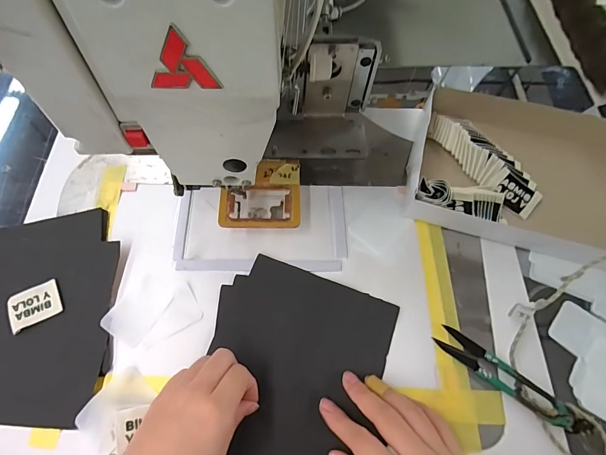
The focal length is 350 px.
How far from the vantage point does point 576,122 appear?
43.2 centimetres

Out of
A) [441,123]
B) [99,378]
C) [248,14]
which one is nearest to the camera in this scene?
[248,14]

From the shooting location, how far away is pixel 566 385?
12.52 inches

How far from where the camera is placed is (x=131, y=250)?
34.5cm

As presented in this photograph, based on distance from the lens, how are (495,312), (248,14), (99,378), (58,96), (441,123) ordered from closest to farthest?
(248,14), (58,96), (99,378), (495,312), (441,123)

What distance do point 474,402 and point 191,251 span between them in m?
0.279

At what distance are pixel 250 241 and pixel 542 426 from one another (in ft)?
0.930

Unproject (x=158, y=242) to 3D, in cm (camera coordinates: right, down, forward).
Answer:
(-15.0, 1.6, 35.0)

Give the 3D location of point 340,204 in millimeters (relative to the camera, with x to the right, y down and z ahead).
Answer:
(38, -24, 381)

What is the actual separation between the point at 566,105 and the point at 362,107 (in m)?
0.272

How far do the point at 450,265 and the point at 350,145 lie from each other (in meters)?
0.153

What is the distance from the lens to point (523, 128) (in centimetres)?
46.9

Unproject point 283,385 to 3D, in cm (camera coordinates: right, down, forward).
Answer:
(-1.8, 13.1, 29.4)

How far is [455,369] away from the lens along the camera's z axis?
1.031ft

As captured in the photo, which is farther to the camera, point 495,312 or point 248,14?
point 495,312

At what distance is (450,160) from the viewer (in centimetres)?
40.9

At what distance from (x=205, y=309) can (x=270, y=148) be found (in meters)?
0.173

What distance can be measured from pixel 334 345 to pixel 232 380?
0.321 ft

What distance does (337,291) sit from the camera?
0.339 meters

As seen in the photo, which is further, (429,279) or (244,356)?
(429,279)

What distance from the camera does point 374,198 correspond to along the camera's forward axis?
385 mm

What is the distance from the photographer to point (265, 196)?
38.2cm

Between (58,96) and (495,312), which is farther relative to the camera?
(495,312)
